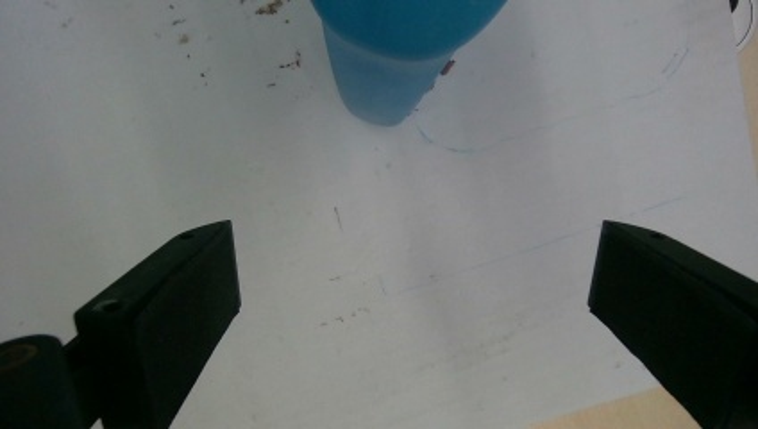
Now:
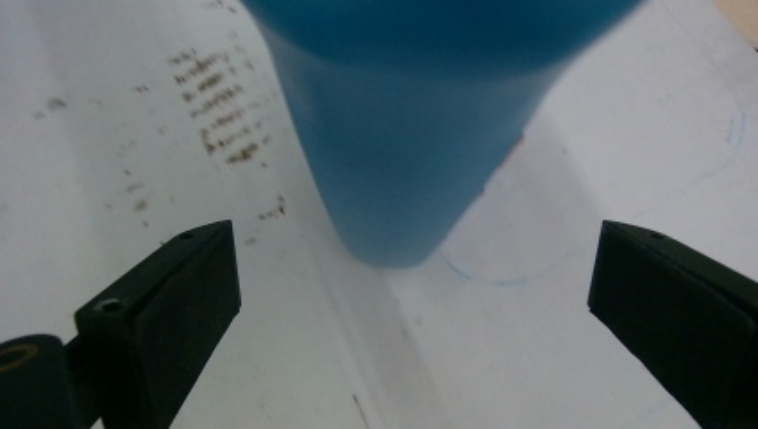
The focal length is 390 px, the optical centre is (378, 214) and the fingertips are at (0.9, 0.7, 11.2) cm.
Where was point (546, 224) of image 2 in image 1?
[500, 112]
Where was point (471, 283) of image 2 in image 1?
[432, 146]
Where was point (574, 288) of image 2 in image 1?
[516, 170]
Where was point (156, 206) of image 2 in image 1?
[196, 42]
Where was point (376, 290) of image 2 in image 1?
[361, 139]
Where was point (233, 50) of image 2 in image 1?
out of view
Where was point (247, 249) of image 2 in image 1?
[267, 90]
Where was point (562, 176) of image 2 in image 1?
[524, 75]
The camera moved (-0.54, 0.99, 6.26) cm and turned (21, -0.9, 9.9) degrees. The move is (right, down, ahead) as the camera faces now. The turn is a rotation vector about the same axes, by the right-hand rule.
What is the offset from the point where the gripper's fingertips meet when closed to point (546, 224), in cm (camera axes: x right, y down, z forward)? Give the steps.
Same point in image 1: (500, 112)
Lens distortion: small
Corrected for the turn = (500, 112) rotated by (-21, 0.9, -9.9) degrees = (496, 237)
Shift in x = 496 − 546 = -50 px
Pixels from centre = 496 − 378 = 118 px
Depth = (focal length × move right − pixels from centre × move ahead) ÷ shift = (390 × (-0.54) − 118 × 6.26) ÷ (-50) = (-210.6 − 738.68) ÷ (-50) = -949.28 ÷ (-50) = 19.0 cm
Right of the camera = (x − centre x) × depth ÷ focal length = (546 − 378) × 19.0 ÷ 390 = 8.2 cm
Down from the camera = (y − centre y) × depth ÷ focal length = (224 − 214) × 19.0 ÷ 390 = 0.5 cm
Offset = (right, down, depth) − fingertips = (8.2, 0.5, 19.0) − (0.9, 0.7, 11.2) = (7.3, -0.2, 7.8) cm
Between the fingers? no
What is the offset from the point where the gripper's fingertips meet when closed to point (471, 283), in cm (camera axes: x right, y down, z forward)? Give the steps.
Same point in image 1: (432, 146)
Lens distortion: small
Corrected for the turn = (432, 146) rotated by (-21, 0.9, -9.9) degrees = (438, 281)
Shift in x = 438 − 471 = -33 px
Pixels from centre = 438 − 378 = 60 px
Depth = (focal length × move right − pixels from centre × move ahead) ÷ shift = (390 × (-0.54) − 60 × 6.26) ÷ (-33) = (-210.6 − 375.6) ÷ (-33) = -586.2 ÷ (-33) = 17.8 cm
Right of the camera = (x − centre x) × depth ÷ focal length = (471 − 378) × 17.8 ÷ 390 = 4.2 cm
Down from the camera = (y − centre y) × depth ÷ focal length = (283 − 214) × 17.8 ÷ 390 = 3.1 cm
Offset = (right, down, depth) − fingertips = (4.2, 3.1, 17.8) − (0.9, 0.7, 11.2) = (3.3, 2.4, 6.6) cm
Between the fingers? no
